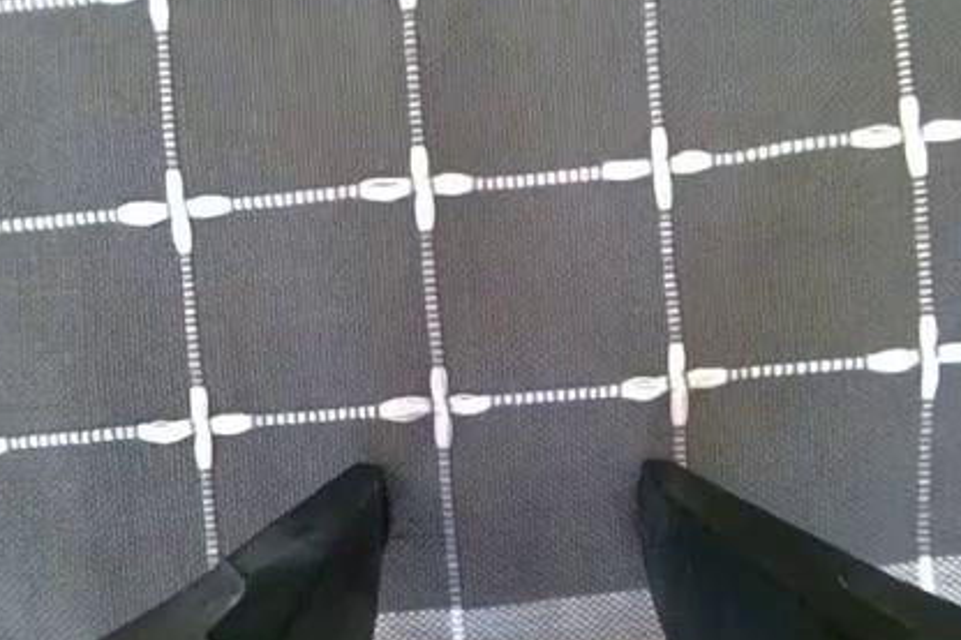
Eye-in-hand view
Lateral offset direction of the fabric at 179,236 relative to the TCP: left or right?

Easy: left.

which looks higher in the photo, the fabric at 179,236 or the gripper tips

The fabric at 179,236 is higher in the photo.

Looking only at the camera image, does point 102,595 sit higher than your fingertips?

No.

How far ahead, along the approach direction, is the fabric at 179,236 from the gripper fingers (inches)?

I'd say 0.4 in.

